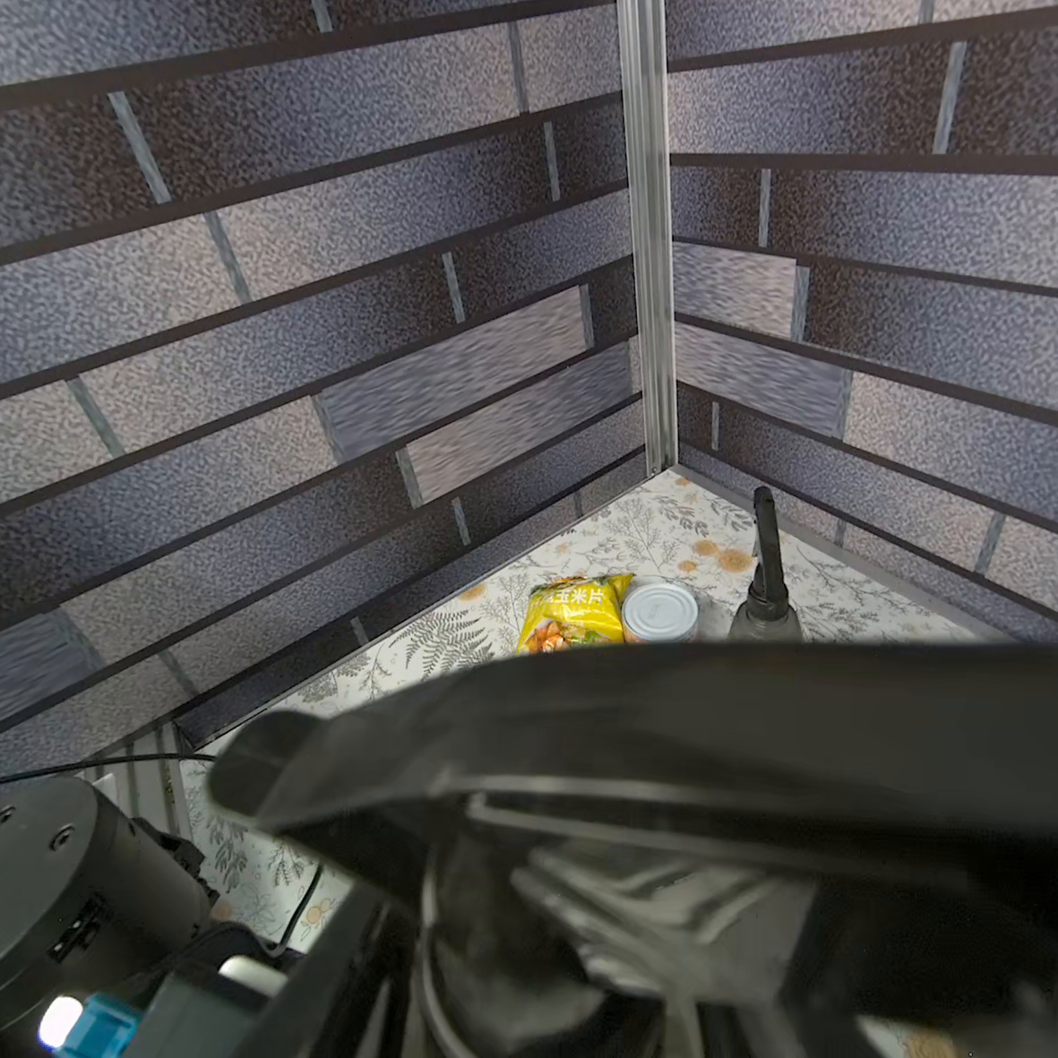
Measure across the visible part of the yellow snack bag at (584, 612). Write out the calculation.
Actual size ≈ 10.1 cm
Endpoints: (527, 616), (620, 610)
Size in pixels = √((620 - 527)² + (616 - 610)²) = 93 px
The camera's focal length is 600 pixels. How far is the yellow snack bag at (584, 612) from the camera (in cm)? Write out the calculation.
Distance = focal length × actual size / size in pixels = 600 × 10.1 / 93 = 65.2 cm
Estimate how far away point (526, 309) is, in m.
0.723
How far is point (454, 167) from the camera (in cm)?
60.8
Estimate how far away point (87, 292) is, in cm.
48.0
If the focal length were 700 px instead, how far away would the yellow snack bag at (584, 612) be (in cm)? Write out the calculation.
Distance = focal length × actual size / size in pixels = 700 × 10.1 / 93 = 76.0 cm
